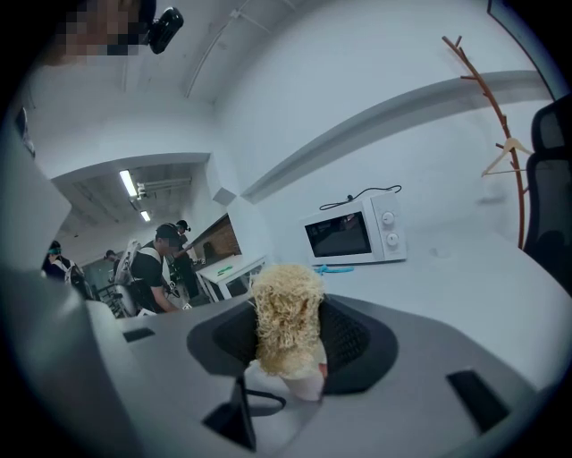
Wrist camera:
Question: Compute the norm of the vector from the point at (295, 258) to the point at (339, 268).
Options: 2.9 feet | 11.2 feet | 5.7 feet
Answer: 2.9 feet

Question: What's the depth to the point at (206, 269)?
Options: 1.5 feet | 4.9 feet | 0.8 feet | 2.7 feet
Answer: 4.9 feet

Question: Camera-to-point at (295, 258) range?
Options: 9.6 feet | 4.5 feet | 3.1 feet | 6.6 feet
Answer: 4.5 feet

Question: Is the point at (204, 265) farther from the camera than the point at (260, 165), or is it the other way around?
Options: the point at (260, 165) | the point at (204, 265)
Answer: the point at (204, 265)

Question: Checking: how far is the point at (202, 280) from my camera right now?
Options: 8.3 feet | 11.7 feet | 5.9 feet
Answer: 5.9 feet

